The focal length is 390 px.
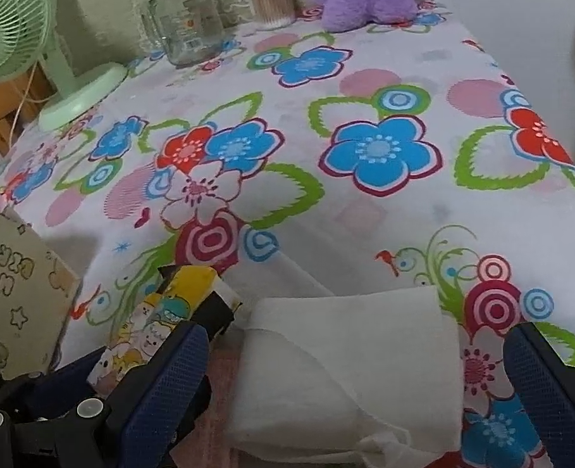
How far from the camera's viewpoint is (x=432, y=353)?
0.132 m

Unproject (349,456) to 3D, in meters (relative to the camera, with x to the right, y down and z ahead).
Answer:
(0.019, 0.078, 0.119)

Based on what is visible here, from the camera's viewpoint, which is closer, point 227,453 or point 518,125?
point 227,453

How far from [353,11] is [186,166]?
0.273m

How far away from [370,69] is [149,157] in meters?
0.217

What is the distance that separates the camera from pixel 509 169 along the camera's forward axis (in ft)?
0.677

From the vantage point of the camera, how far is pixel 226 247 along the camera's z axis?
22.9cm

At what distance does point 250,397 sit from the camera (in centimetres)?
14.0

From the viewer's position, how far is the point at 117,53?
0.602 m

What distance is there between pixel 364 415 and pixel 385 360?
23 millimetres

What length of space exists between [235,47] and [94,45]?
0.320 meters

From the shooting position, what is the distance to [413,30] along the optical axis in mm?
382

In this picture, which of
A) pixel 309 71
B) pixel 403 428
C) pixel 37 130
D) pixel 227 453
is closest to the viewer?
pixel 403 428

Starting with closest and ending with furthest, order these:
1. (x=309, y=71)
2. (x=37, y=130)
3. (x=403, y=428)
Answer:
(x=403, y=428) → (x=309, y=71) → (x=37, y=130)

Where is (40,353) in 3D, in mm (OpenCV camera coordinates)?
(-157, 73, 200)

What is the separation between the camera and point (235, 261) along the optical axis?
21.9cm

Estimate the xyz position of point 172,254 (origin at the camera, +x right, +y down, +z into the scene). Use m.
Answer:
(-0.073, 0.013, 0.240)

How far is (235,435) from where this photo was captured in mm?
136

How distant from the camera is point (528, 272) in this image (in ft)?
0.525

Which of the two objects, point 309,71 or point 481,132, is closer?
point 481,132

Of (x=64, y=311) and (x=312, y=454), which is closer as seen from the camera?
(x=312, y=454)

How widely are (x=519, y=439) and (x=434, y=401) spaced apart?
0.044 meters

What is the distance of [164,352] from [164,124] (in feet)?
1.055
